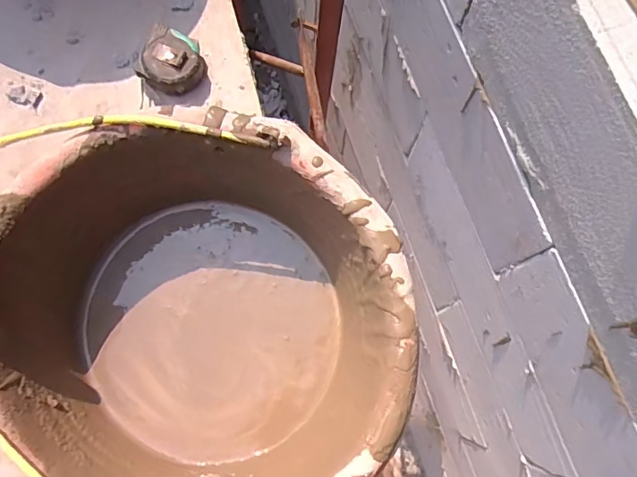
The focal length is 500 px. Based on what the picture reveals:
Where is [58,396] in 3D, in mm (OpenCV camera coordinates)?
(-183, 111, 354)

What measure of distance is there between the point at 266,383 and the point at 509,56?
42.1 centimetres

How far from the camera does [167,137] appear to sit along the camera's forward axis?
0.342 m

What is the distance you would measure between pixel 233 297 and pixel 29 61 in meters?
0.353

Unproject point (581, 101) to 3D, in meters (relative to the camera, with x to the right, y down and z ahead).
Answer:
(0.235, -0.123, 0.450)

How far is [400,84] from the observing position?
0.886 metres

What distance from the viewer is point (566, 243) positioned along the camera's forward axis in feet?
1.784

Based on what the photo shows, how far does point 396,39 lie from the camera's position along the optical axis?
0.833 m

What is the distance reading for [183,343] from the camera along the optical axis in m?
0.400

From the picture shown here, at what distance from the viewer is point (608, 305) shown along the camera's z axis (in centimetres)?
50.1

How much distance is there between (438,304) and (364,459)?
782mm

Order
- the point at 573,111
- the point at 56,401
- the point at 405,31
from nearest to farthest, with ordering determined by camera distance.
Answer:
the point at 56,401 < the point at 573,111 < the point at 405,31

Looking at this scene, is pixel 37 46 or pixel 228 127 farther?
pixel 37 46

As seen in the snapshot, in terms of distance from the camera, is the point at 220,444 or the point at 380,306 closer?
the point at 380,306

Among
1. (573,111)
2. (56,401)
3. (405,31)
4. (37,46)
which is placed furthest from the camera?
(405,31)

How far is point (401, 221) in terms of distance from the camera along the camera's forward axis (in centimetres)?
115.7

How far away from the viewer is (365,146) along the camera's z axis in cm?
123.3

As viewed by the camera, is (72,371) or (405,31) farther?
(405,31)

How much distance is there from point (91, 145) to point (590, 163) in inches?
16.61

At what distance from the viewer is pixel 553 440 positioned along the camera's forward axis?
72.2cm

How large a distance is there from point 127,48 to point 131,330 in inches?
12.62

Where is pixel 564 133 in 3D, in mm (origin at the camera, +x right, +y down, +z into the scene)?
(238, -102, 486)

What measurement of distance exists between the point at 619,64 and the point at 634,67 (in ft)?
0.038
